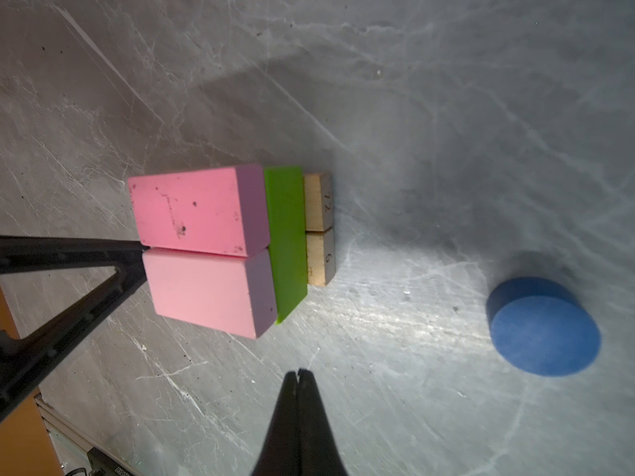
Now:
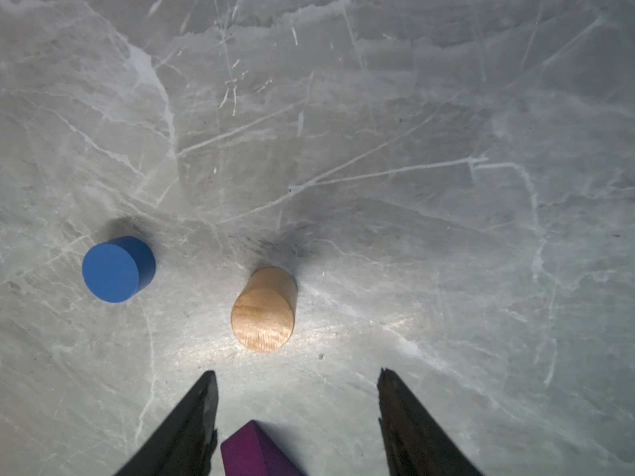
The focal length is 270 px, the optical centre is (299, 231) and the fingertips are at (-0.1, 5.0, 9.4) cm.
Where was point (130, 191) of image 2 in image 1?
[583, 218]
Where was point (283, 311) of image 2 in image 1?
out of view
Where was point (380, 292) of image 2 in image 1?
out of view
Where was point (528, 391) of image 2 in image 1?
out of view
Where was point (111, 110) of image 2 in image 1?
[603, 90]
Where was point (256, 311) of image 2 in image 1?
out of view
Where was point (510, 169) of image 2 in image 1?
out of view
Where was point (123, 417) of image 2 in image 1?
[436, 463]
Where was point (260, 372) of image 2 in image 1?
out of view
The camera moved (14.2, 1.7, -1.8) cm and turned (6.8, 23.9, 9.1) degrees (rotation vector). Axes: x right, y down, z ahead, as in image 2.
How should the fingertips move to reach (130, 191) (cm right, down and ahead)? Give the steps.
Same point in image 1: (583, 218)
Lens distortion: small
With the camera's turn undone = (583, 218) rotated by (-6.8, -23.9, -9.1) degrees = (409, 224)
Disparity in x = 409 - 130 = 279 px
Pixels from centre = 409 - 299 = 110 px
Depth = (focal length * move right - pixels from centre * move ahead) / disparity = (270 * 14.2 - 110 * (-1.8)) / 279 = (3834 - (-198)) / 279 = 4032 / 279 = 14.5 cm
Right of the camera = (x - centre x) * depth / focal length = (130 - 299) * 14.5 / 270 = -9.1 cm
Down from the camera = (y - centre y) * depth / focal length = (191 - 231) * 14.5 / 270 = -2.1 cm
From the fingertips = (right, down, depth) - fingertips = (-9.1, -2.1, 14.5) - (-0.1, 5.0, 9.4) = (-9.0, -7.1, 5.1) cm
Between the fingers? no
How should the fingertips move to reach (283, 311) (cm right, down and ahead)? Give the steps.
Same point in image 1: out of view, so can't triangulate
Depth ~ 12.1 cm
Right of the camera ~ -0.7 cm
Down from the camera ~ 3.4 cm
From the fingertips = (right, down, depth) - fingertips = (-0.7, 3.4, 12.1) - (-0.1, 5.0, 9.4) = (-0.6, -1.6, 2.7) cm
Between the fingers? no
